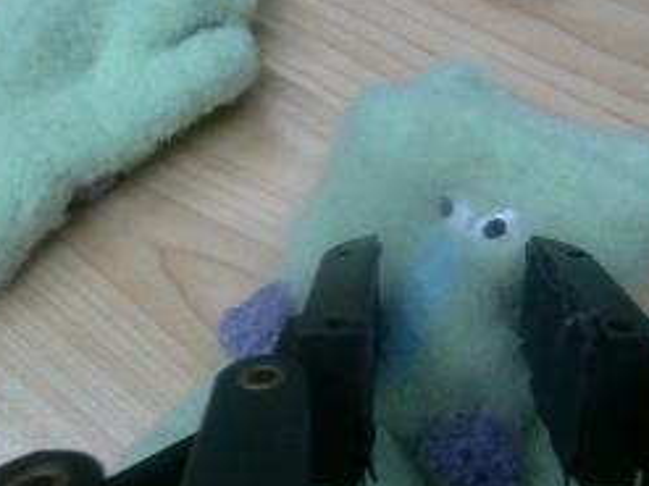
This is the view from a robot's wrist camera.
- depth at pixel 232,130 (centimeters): 15.2
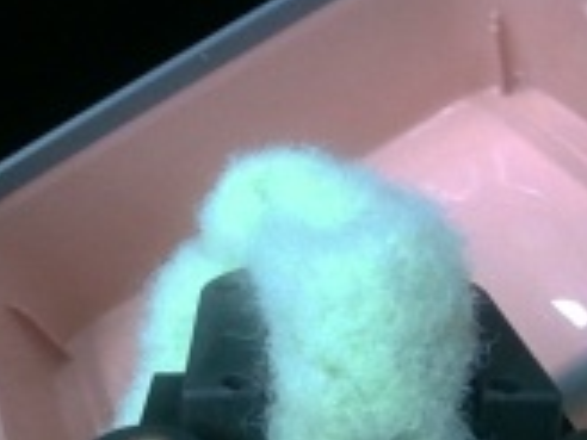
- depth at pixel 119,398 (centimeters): 31.1
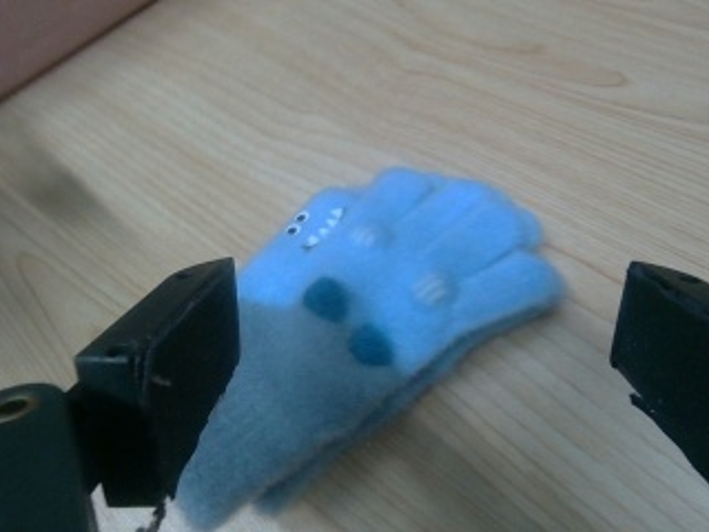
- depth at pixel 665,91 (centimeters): 20.0
